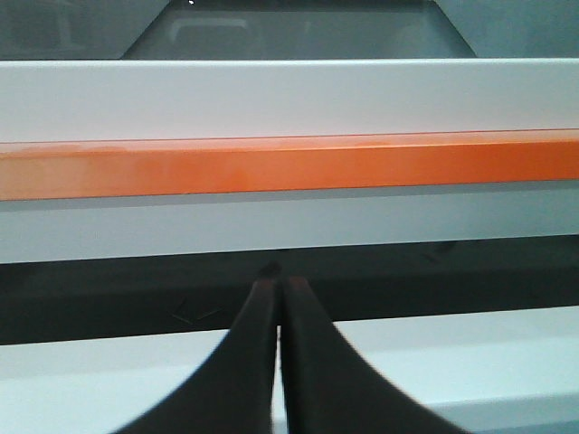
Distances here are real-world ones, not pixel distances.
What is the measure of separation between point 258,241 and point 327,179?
5.6cm

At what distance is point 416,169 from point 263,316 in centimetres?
14.7

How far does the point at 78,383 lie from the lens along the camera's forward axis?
22.1 centimetres

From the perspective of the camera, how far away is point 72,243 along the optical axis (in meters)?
0.232

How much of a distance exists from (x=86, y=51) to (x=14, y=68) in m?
0.738

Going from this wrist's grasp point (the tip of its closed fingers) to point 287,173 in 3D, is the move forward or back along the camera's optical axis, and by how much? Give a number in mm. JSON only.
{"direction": "forward", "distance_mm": 91}

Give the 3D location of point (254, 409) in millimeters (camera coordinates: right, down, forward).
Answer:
(-4, 30, 63)

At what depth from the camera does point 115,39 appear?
85.8 centimetres

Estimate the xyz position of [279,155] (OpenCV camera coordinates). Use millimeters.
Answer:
(-1, -19, 209)

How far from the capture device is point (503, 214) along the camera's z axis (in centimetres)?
25.2

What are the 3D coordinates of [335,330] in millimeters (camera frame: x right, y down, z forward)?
(11, 27, 90)

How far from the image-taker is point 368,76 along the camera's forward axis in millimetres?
222

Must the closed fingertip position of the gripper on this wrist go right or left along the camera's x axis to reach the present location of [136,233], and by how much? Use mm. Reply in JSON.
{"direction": "left", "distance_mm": 76}

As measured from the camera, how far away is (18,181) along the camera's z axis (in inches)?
7.73

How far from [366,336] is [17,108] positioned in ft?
0.702

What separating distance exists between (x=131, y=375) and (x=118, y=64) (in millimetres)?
153

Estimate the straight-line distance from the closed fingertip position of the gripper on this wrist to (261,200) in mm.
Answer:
118

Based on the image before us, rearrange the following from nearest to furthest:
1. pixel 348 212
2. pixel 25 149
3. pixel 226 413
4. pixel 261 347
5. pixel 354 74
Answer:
pixel 226 413 < pixel 261 347 < pixel 25 149 < pixel 354 74 < pixel 348 212

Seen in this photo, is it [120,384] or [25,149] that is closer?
[25,149]

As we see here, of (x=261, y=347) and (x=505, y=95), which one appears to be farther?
(x=505, y=95)

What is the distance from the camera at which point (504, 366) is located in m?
0.236

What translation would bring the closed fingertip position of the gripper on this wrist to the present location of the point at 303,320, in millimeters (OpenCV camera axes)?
(5, -4, -28)

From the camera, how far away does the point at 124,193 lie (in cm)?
20.4

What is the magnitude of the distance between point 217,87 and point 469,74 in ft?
0.413

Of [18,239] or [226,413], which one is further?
[18,239]

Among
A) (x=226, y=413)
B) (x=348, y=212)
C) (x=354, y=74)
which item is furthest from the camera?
(x=348, y=212)

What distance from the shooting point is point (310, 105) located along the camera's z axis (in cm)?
22.4
